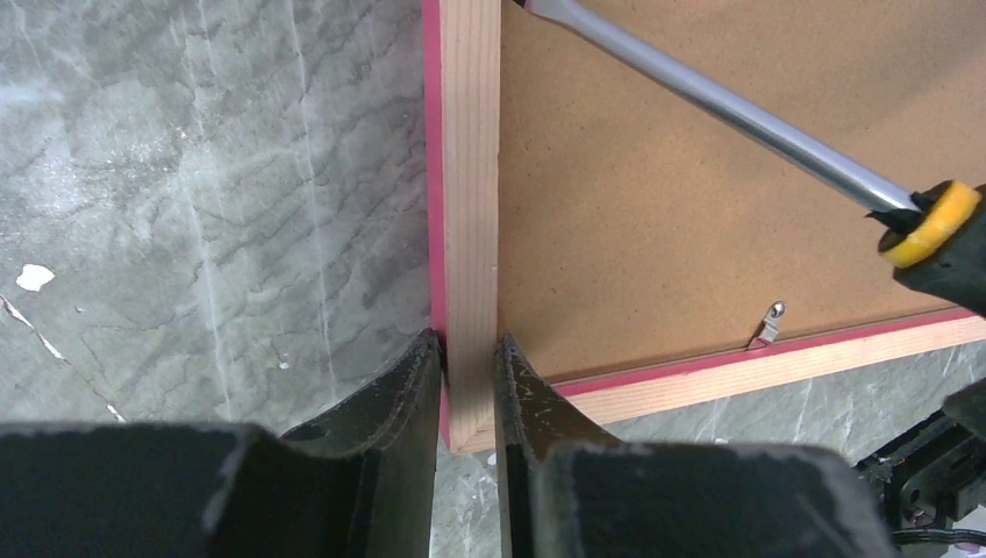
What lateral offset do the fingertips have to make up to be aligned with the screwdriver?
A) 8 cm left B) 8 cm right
B
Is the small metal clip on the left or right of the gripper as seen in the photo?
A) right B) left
A
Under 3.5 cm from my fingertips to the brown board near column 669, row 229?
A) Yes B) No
B
